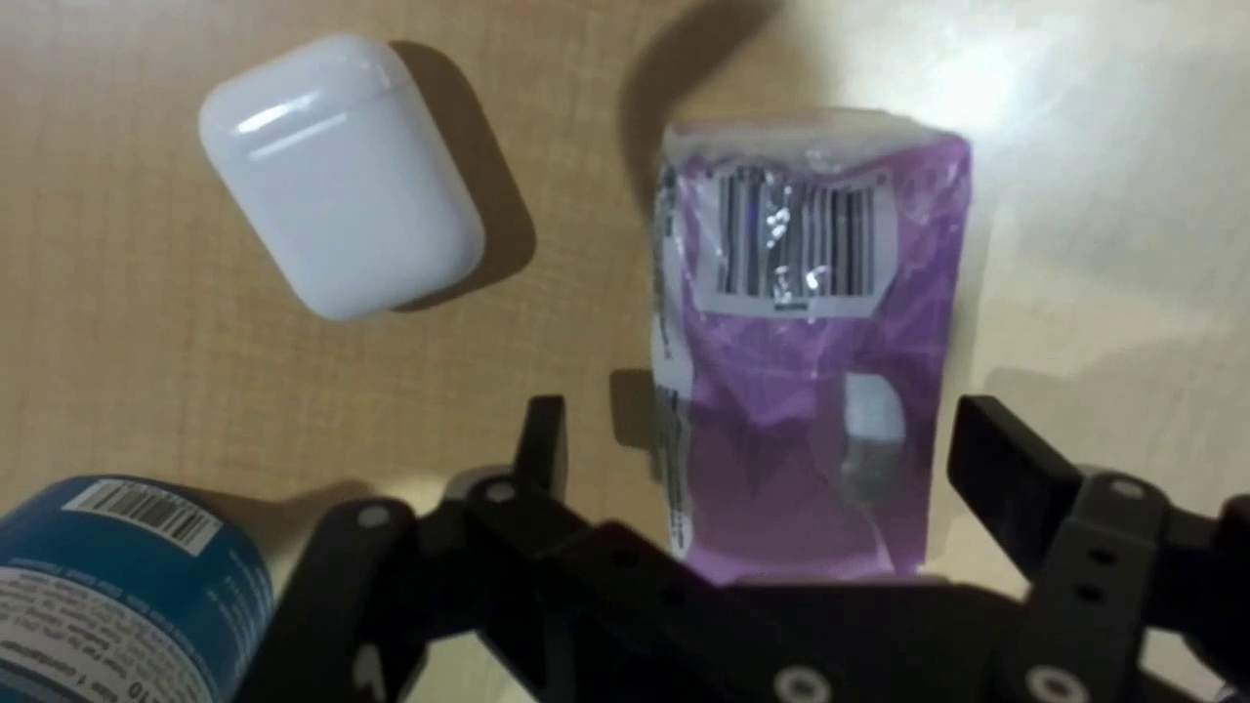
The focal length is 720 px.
From the image, the width of the white rounded case at (343, 181) is estimated at 0.043 meters.
